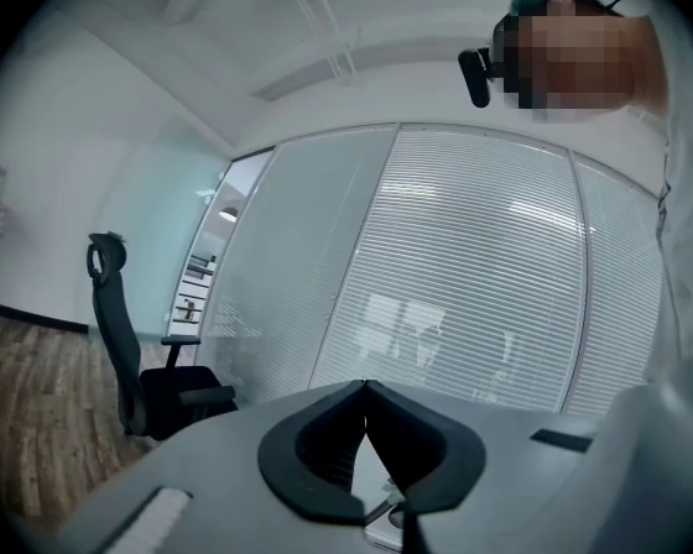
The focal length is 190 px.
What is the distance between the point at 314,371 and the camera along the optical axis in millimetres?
822

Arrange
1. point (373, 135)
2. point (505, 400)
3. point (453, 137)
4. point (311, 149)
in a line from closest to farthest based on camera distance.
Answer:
point (505, 400)
point (453, 137)
point (373, 135)
point (311, 149)

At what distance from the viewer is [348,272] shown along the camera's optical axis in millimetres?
895

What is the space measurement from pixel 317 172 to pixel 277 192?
0.344m

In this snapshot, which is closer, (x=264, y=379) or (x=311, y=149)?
(x=264, y=379)

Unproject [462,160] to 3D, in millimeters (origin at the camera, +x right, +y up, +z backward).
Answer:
(609, 644, -816)

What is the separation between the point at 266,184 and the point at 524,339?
190.1 centimetres

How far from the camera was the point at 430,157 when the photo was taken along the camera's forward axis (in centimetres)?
89.5

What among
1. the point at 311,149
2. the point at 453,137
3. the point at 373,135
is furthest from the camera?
the point at 311,149

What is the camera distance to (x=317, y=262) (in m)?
0.986

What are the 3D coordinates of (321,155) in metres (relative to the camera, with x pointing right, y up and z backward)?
(-0.194, 0.896, -1.249)

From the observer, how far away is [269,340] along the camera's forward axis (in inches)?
38.73

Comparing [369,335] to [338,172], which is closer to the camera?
[369,335]

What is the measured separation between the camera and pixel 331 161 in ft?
3.879

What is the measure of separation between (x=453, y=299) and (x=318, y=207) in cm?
89.3

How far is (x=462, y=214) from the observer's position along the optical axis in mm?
747

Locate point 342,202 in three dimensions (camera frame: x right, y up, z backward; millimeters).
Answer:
(-28, 429, -1035)

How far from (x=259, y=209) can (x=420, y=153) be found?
46.59 inches

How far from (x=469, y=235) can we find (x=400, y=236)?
311 mm

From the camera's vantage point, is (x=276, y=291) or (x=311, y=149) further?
(x=311, y=149)

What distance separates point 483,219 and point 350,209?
662 mm

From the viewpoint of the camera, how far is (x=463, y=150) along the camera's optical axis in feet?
2.718

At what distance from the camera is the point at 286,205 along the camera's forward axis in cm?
122.6
